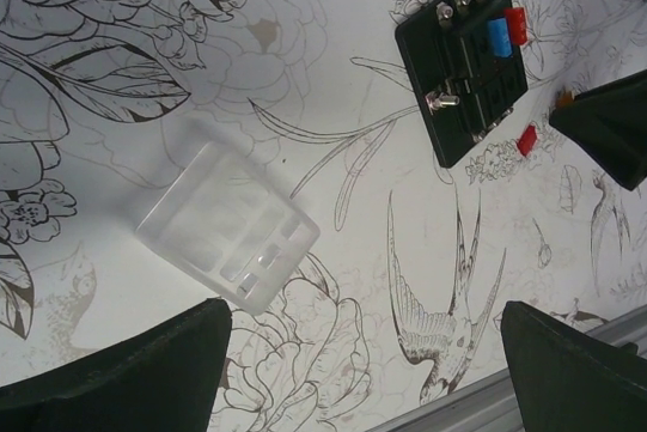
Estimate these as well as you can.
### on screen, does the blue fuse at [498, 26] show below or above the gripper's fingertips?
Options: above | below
above

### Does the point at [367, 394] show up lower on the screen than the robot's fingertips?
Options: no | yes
yes

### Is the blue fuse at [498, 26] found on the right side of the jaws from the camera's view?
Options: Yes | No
Yes

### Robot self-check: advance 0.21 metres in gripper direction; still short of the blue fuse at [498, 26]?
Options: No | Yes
No

